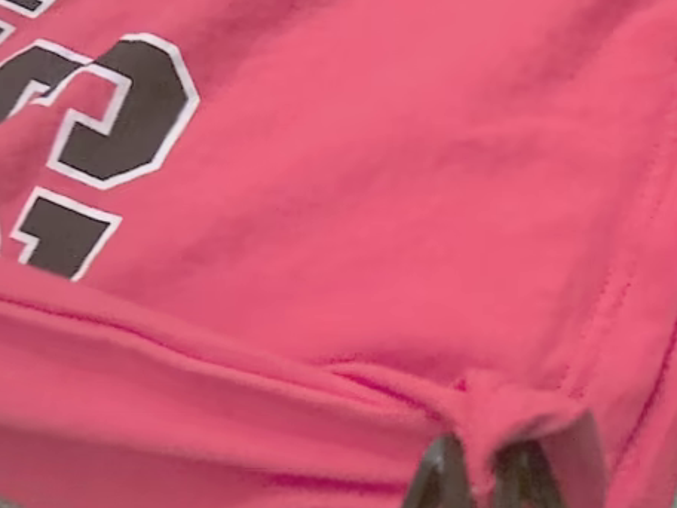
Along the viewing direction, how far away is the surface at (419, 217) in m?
0.173
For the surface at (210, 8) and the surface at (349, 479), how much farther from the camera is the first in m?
0.096
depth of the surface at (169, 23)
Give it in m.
0.233
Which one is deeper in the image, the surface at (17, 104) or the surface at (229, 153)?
surface at (17, 104)
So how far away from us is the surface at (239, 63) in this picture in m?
0.221
